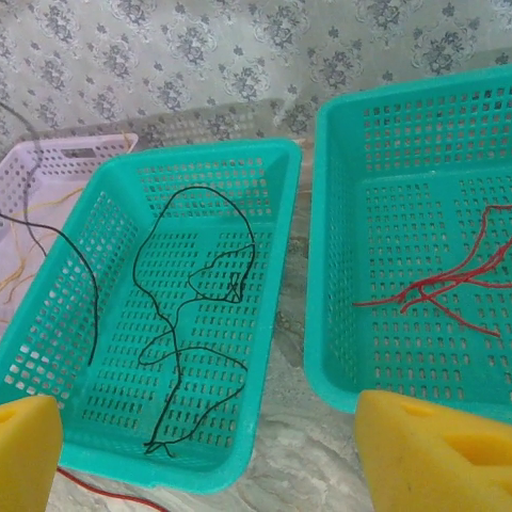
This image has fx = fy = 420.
Where does the teal basket located at (110, 399) sit laterally compared with the fingertips?
1) 3.9 inches left
2) 3.9 inches right
Answer:
1
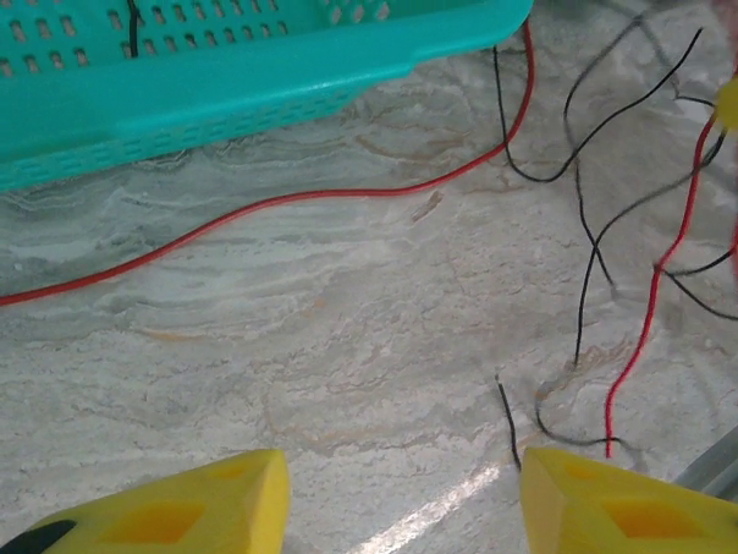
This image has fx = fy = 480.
Where does the teal basket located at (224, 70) sit laterally compared with the fingertips?
1) 1.7 inches right
2) 1.7 inches left
Answer:
2
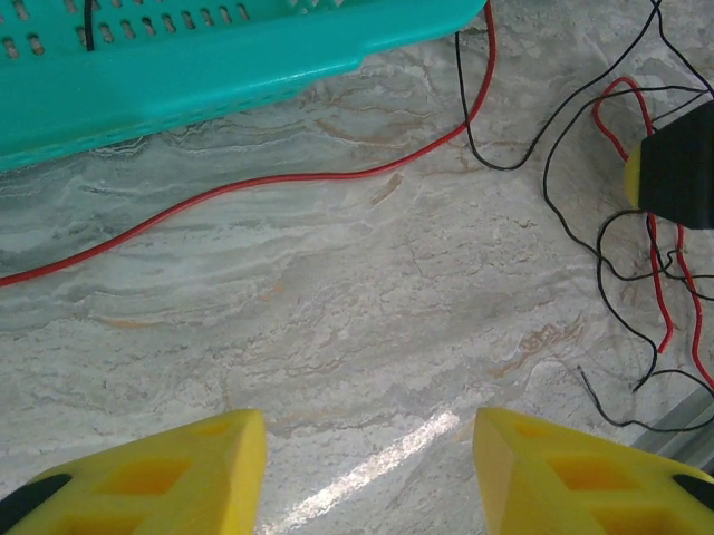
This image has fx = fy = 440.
Where does the teal basket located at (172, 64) sit laterally compared with the fingertips?
1) 1.7 inches right
2) 1.7 inches left
Answer:
2
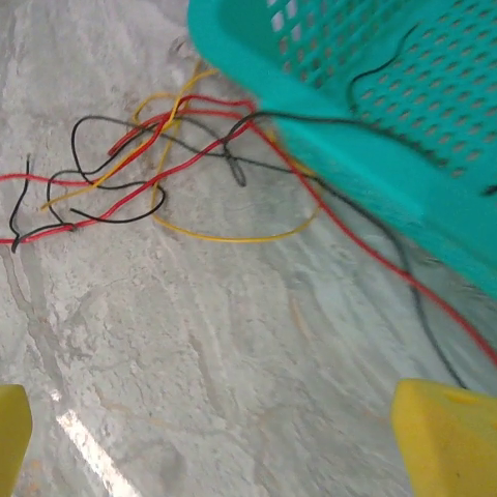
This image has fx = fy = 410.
Where does the teal basket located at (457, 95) sit laterally compared with the fingertips?
1) 5.9 inches left
2) 5.9 inches right
Answer:
2
